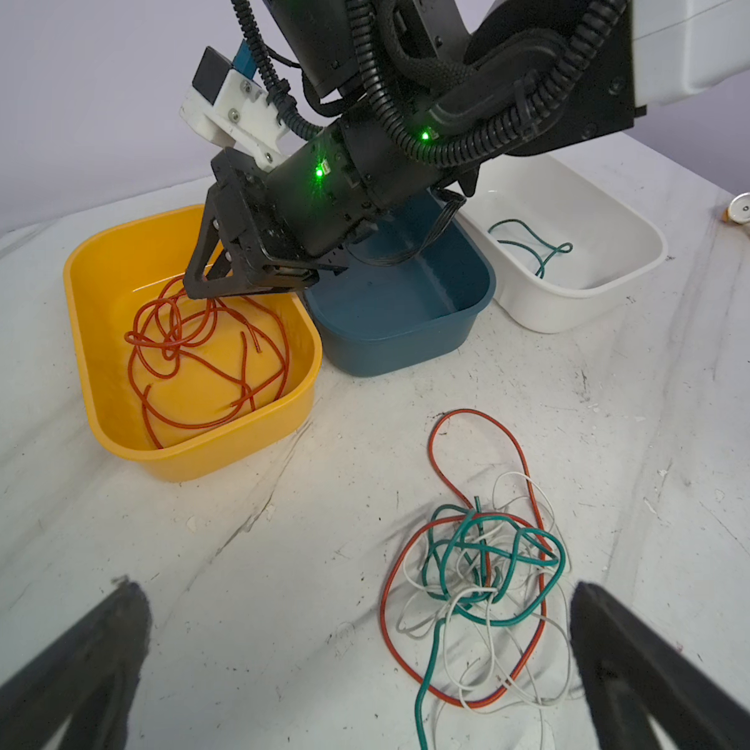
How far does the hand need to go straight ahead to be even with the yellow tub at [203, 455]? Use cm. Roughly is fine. 17 cm
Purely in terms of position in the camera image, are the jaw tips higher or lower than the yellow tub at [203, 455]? lower
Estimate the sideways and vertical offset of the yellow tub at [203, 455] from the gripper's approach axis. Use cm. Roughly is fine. left: 11 cm; down: 9 cm
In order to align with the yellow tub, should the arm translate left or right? left
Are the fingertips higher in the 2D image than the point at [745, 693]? yes
